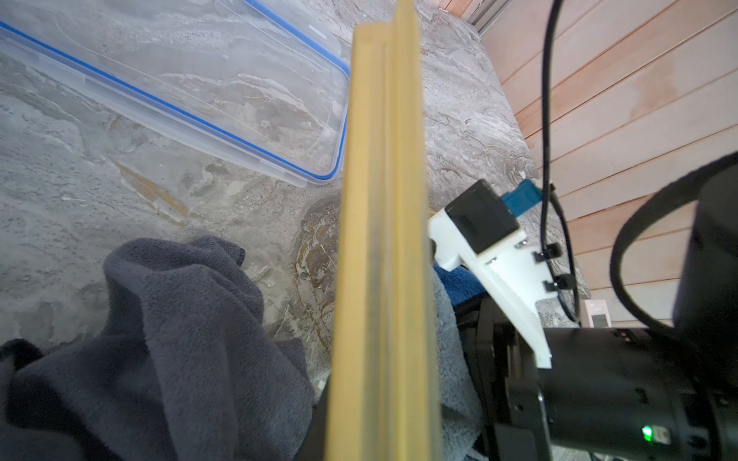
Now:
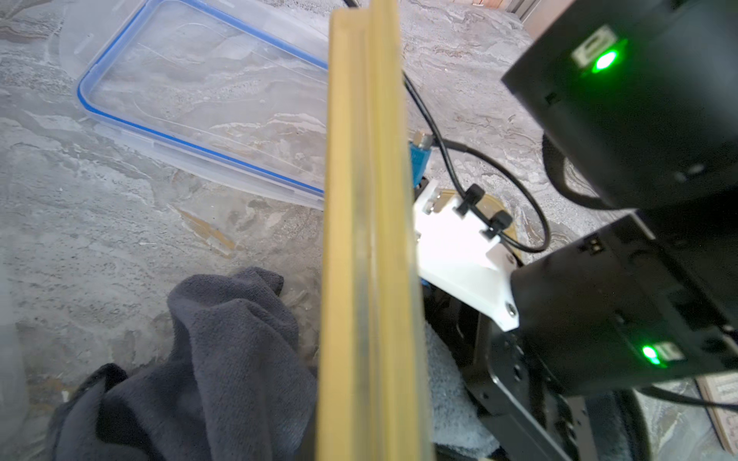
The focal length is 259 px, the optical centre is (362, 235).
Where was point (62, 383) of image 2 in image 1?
out of view
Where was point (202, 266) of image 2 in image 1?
[146, 232]
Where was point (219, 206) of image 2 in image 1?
[169, 165]
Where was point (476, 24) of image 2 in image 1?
[441, 27]
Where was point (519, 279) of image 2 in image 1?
moved
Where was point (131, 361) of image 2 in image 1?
[47, 338]
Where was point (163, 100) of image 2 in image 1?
[97, 30]
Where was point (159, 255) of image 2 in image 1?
[90, 214]
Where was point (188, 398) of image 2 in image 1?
[132, 377]
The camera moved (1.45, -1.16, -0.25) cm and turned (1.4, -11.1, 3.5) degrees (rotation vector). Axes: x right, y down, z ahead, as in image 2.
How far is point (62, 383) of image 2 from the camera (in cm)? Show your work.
In image 1: out of view, so can't triangulate
Estimated depth ≈ 14.4 cm
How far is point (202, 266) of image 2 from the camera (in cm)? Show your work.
In image 1: (146, 232)
Lens distortion: small
Without the rotation = (146, 232) rotated by (-1.4, 11.1, -3.5) degrees = (220, 248)
Parallax in x = 220 − 202 = 18 px
Pixels from centre = 220 − 362 = -142 px
Depth = (focal length × move right − pixels from centre × move ahead) / parallax = (259 × 1.45 − (-142) × (-0.25)) / 18 = (375.55 − 35.5) / 18 = 340.05 / 18 = 18.9 cm
